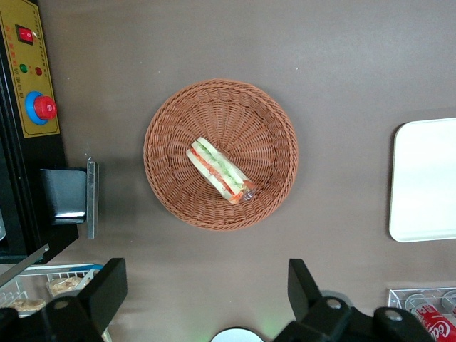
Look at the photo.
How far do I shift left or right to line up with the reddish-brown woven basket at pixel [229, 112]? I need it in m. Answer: 0.013 to the right
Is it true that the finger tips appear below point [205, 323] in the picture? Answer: no
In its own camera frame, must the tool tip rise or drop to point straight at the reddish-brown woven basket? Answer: up
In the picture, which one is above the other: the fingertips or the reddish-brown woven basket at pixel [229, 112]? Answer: the reddish-brown woven basket at pixel [229, 112]
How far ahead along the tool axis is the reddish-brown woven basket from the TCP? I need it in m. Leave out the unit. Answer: 0.400
